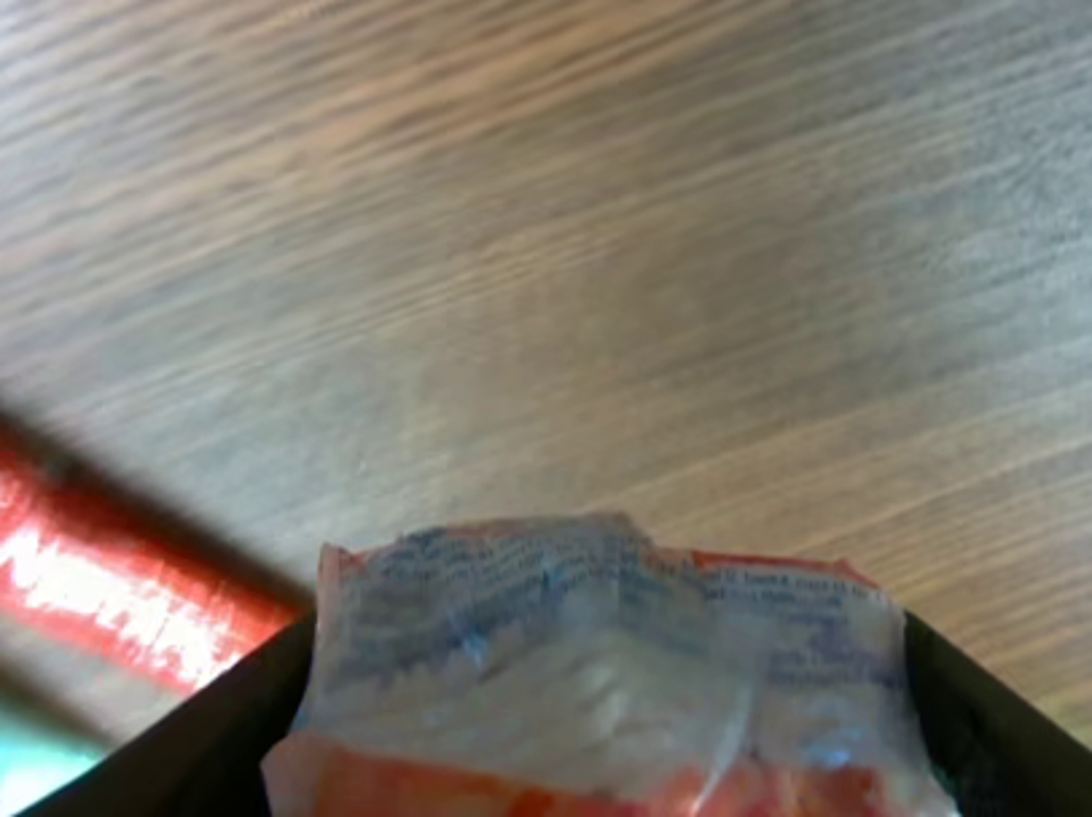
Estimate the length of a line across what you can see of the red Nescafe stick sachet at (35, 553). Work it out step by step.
True size ≈ 2.8 cm
Edges: (12, 610), (68, 477)
Size in pixels = √((68 − 12)² + (610 − 477)²) = 144 px
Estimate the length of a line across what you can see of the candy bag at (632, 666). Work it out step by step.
True size ≈ 5.1 cm
Edges: (313, 666), (902, 666)
Size in pixels = 902 − 313 = 589 px
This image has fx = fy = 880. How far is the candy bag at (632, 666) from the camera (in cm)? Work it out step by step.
Depth = focal length × true size / size in pixels = 880 × 5.1 / 589 = 7.6 cm
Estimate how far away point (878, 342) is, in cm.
17.9
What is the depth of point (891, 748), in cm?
7.2
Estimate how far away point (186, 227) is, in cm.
14.3
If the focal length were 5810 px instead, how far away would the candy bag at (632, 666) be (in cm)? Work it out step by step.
Depth = focal length × true size / size in pixels = 5810 × 5.1 / 589 = 50.3 cm
